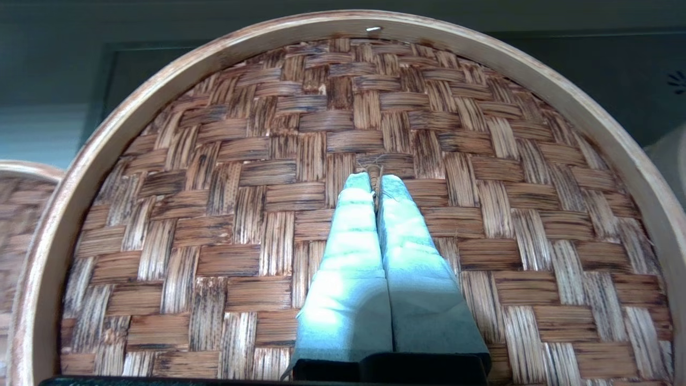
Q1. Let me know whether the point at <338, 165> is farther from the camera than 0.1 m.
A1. yes

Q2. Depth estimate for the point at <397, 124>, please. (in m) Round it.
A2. 0.17 m

